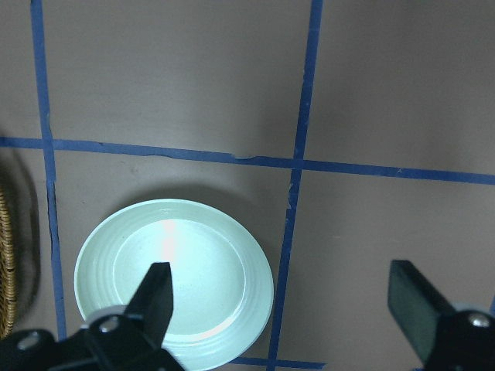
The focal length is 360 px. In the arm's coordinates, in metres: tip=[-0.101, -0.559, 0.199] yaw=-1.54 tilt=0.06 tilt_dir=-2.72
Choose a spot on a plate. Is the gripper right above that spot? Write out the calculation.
Plate: at (222, 280)
Spot straight below the gripper: (264, 171)
Gap right in the picture ≈ -0.047 m
Gap up in the picture ≈ -0.115 m
Picture right, in the arm's axes = (cos(yaw), sin(yaw)) = (cos(-1.54), sin(-1.54)) = (0.031, -1.000)
Picture up, in the arm's axes = (-sin(yaw), cos(yaw)) = (1.000, 0.031)
Move = gap right × picture right + gap up × picture up = -0.047 × (0.031, -1.000) + (-0.115) × (1.000, 0.031) = (-0.116, 0.043) m
Target = tip + move = (-0.101, -0.559) + (-0.116, 0.043) = (-0.217, -0.516) m
Distance to move = √((-0.116)² + 0.043²) = 0.124 m
Lined up (within 0.02 m)? 0.124 ≥ 0.02, so no
